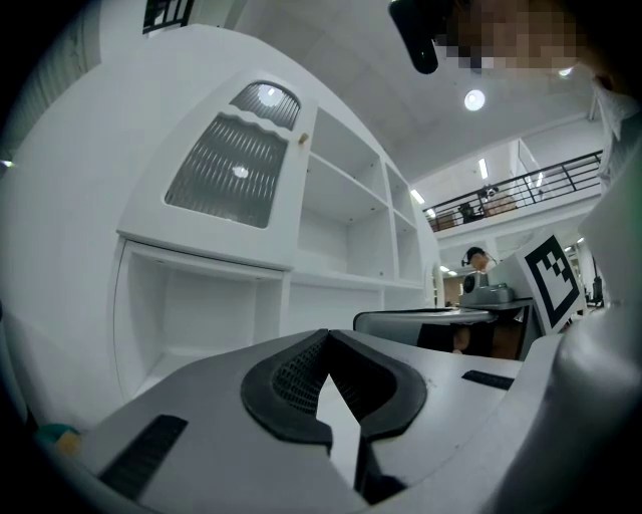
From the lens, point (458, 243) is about two thousand nine hundred five millimetres away.
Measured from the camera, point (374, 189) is six hundred forty-one millimetres away.
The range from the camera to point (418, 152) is three thousand five hundred ninety millimetres.
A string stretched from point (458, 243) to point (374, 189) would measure three thousand seven hundred fifty millimetres.
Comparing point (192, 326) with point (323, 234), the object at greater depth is point (323, 234).
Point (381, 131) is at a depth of three thousand five hundred twenty-nine millimetres.
